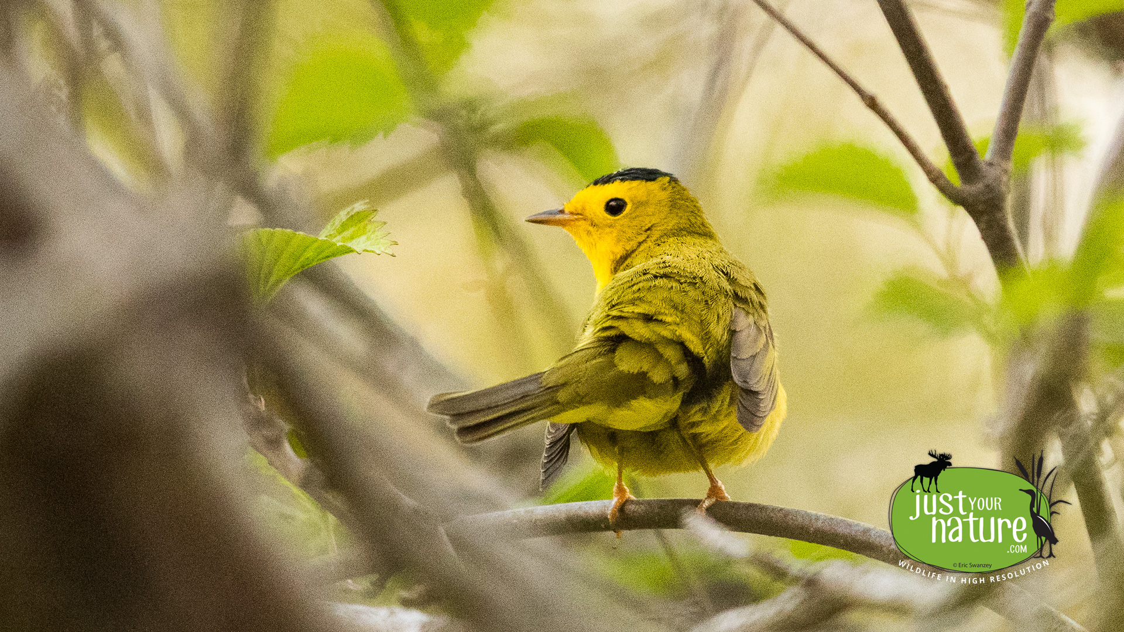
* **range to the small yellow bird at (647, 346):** 16.9cm
